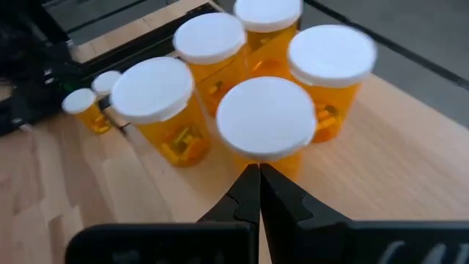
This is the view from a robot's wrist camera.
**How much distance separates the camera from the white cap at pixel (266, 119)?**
0.109 metres.

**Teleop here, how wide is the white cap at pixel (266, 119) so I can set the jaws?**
0.045 metres.

